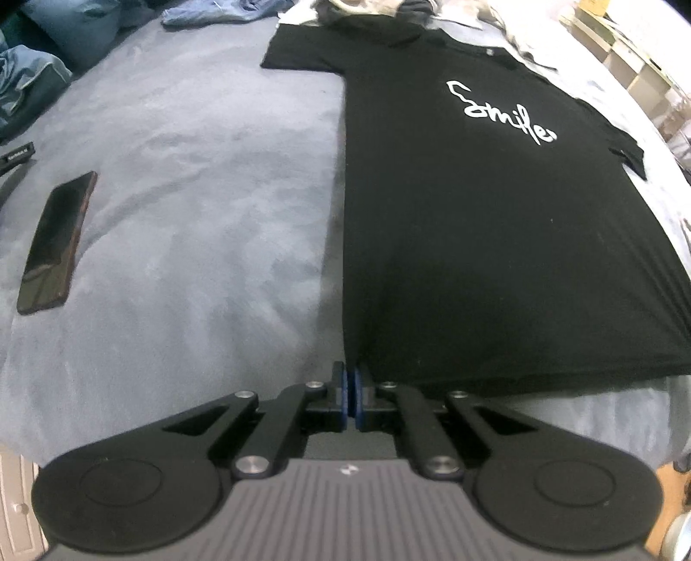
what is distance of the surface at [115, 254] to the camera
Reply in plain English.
The distance from the camera to the surface at [115, 254] is 0.210 m.

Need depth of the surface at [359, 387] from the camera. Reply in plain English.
The distance between the camera and the surface at [359, 387] comes out to 0.109 m.

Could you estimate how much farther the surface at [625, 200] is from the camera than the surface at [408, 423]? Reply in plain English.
The offset in depth of the surface at [625, 200] relative to the surface at [408, 423] is 0.252 m.

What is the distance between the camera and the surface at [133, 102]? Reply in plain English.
The distance between the camera and the surface at [133, 102] comes out to 0.289 m.

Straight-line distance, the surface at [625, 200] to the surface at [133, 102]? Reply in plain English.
The distance of the surface at [625, 200] from the surface at [133, 102] is about 0.689 m.

